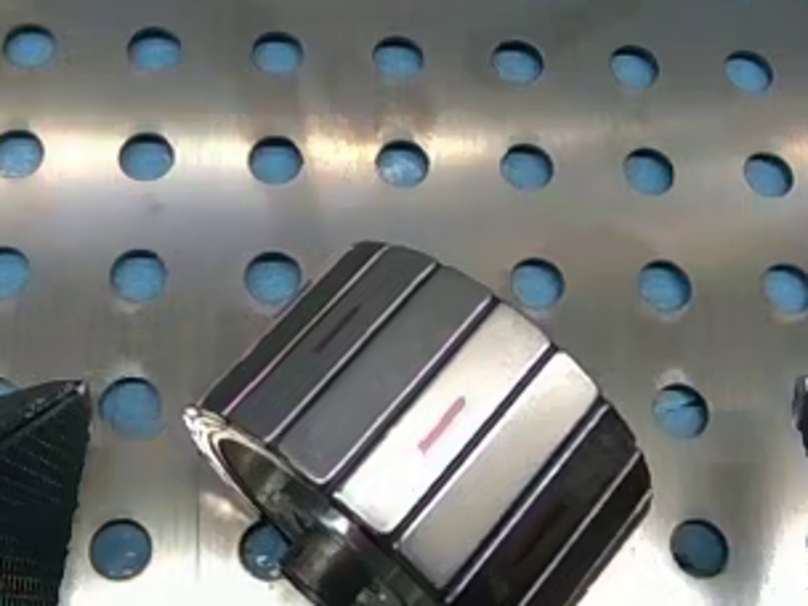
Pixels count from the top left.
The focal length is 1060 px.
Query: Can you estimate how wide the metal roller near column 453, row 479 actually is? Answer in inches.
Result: 1.5
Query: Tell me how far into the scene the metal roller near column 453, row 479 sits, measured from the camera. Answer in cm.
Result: 9.3
